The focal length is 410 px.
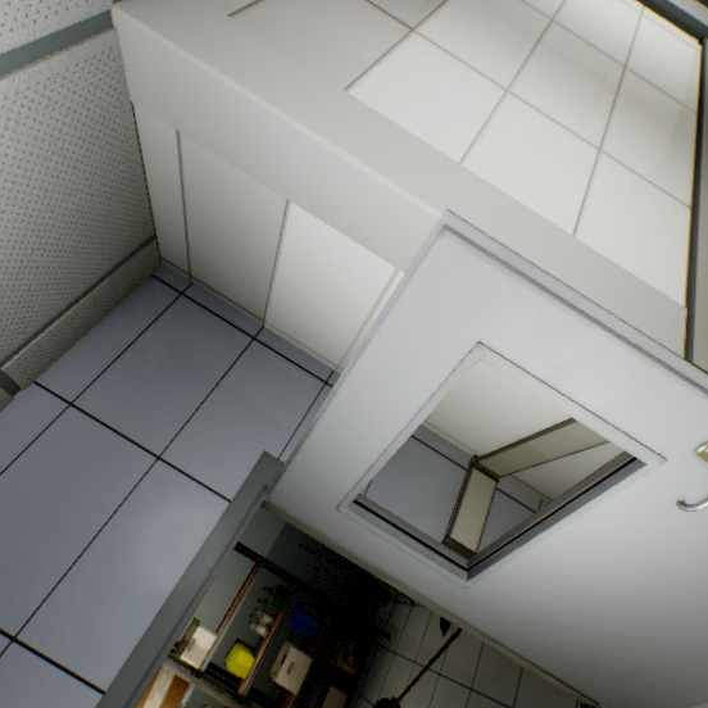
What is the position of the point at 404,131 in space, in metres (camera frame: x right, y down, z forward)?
(0.18, -0.78, 1.49)

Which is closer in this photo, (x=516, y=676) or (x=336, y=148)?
(x=336, y=148)

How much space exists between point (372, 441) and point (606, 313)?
0.86 m

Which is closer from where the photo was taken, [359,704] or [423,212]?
[423,212]

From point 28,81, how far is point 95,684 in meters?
2.08

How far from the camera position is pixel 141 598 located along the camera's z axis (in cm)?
167

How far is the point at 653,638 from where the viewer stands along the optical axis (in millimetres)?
1614

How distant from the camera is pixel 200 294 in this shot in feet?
7.87

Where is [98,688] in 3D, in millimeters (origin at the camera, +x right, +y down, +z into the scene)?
(-980, 1281, 1507)

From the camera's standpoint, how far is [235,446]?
2.06m

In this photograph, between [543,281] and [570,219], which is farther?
[570,219]

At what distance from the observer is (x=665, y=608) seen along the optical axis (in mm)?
1526

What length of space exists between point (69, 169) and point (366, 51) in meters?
1.23

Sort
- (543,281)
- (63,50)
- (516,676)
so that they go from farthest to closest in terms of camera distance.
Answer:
1. (516,676)
2. (63,50)
3. (543,281)

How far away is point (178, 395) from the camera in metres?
2.10

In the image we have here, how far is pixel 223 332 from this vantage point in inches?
91.8

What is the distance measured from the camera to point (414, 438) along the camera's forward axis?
238cm

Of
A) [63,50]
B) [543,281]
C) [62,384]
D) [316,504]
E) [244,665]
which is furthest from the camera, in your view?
[244,665]

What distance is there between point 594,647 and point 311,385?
1784mm

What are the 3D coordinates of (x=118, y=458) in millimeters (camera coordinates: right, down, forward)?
(-1102, 492, 1886)

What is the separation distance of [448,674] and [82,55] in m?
4.40

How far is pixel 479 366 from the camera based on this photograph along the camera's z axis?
5.97ft

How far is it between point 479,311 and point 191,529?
5.18 feet
